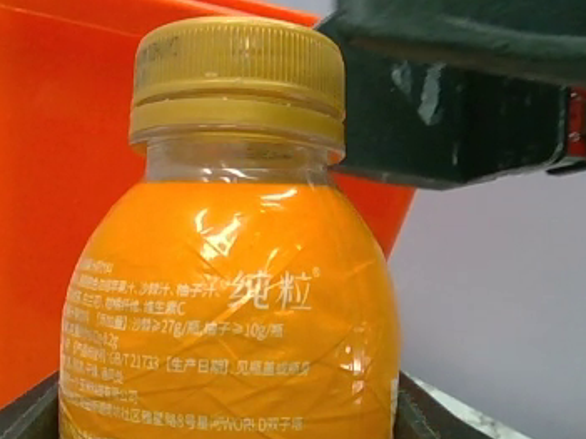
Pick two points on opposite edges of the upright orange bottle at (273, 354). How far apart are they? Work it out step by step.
Physical size: about 5.7 cm
Edges: (60, 351), (397, 356)
Size in pixels = sqrt((397 - 60)^2 + (356 - 351)^2) = 337 px
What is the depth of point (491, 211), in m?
0.77
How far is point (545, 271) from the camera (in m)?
0.75
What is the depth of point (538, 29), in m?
0.09
